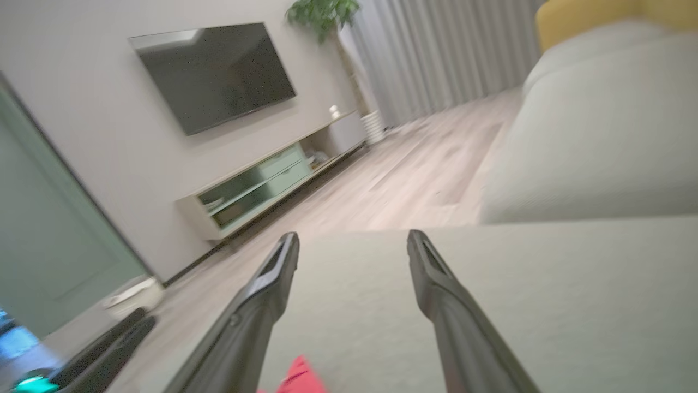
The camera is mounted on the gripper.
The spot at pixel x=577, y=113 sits 57 centimeters from the camera.
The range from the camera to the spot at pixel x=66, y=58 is 157 centimeters.
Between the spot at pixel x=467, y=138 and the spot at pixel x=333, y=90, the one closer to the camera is the spot at pixel x=467, y=138.
